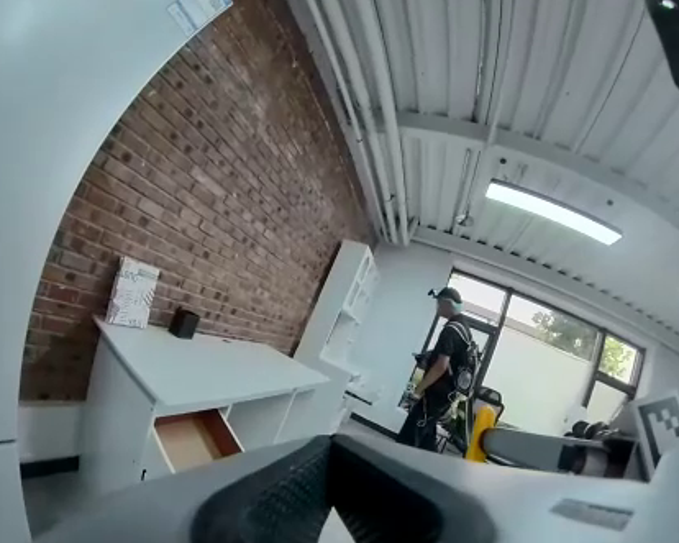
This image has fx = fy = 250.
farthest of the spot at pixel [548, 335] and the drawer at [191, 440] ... the spot at pixel [548, 335]
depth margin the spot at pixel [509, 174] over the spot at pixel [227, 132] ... 0.9 metres
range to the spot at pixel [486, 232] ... 3.0 metres
